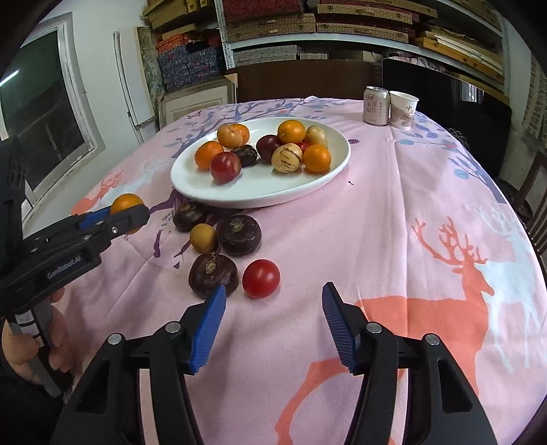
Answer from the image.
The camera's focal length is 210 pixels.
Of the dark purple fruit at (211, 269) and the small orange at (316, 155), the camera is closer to the dark purple fruit.
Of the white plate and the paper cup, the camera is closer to the white plate.
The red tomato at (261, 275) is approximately 30 mm in width.
